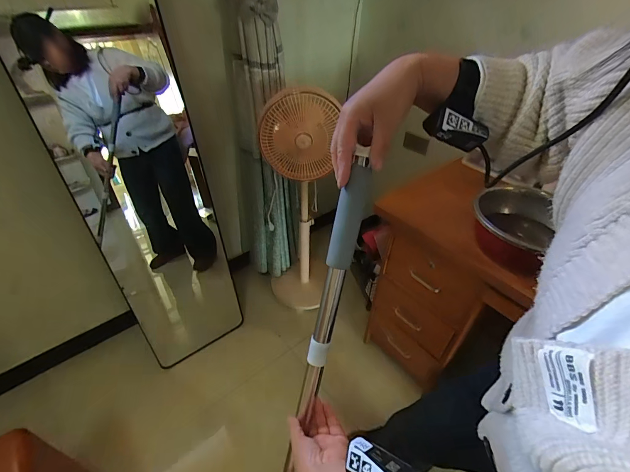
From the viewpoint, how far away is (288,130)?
990 millimetres

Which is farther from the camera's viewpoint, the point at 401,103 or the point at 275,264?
the point at 275,264

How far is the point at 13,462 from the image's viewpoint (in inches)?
25.67

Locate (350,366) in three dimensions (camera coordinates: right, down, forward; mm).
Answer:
(154, 566, 1403)

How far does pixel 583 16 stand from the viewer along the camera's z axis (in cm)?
100.3

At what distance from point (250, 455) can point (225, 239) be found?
88.5cm

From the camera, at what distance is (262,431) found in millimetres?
1196

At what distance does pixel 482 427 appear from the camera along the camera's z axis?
0.436 meters

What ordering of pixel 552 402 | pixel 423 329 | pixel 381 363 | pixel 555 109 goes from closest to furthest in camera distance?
1. pixel 552 402
2. pixel 555 109
3. pixel 423 329
4. pixel 381 363

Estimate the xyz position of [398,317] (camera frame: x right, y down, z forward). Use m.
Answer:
(0.290, 0.284, 1.127)

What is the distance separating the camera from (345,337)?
146.6 cm

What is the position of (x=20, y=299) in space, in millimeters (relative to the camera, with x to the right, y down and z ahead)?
(-1094, 237, 1206)

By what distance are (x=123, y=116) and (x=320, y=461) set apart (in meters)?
1.711

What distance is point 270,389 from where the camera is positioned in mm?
1276

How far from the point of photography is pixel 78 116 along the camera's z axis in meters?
1.545

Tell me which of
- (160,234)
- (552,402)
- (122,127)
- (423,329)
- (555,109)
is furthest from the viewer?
(160,234)

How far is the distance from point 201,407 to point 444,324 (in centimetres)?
91.8

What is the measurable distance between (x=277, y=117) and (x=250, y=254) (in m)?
0.856

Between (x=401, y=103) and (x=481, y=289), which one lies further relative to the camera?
(x=481, y=289)

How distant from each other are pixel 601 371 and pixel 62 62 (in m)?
1.917

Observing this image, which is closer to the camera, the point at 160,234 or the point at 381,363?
the point at 381,363

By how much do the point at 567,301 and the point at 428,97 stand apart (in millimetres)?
263

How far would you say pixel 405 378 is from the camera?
137.0 cm
